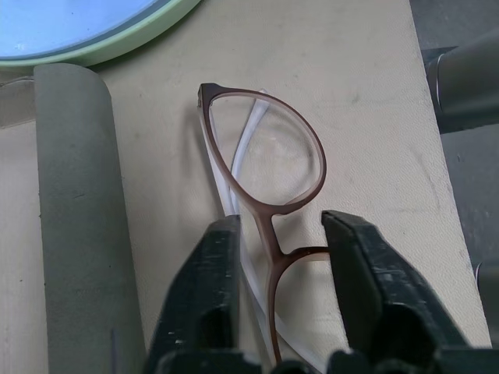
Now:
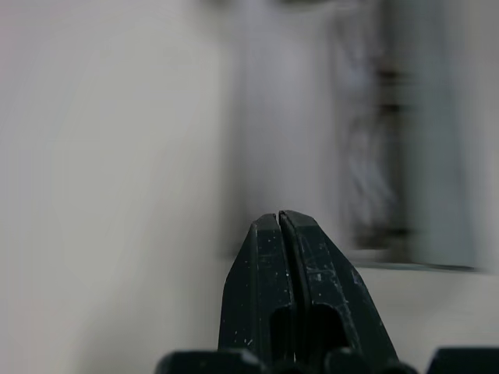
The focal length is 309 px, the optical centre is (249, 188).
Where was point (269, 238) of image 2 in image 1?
on the gripper
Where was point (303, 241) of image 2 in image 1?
on the gripper
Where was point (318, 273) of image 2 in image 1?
on the gripper
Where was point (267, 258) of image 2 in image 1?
on the gripper
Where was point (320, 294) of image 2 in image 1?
on the gripper
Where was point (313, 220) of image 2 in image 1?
on the gripper
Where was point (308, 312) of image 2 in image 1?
on the gripper
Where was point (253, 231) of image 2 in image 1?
on the gripper
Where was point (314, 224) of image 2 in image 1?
on the gripper
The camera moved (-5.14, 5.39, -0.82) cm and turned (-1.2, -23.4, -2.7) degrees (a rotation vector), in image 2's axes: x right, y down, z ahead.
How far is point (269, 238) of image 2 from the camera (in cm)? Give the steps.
Same point in image 1: it moves with the camera, so can't triangulate
Estimated depth ≈ 7.5 cm
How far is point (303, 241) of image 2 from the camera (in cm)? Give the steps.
Same point in image 1: it moves with the camera, so can't triangulate
Estimated depth ≈ 7.3 cm
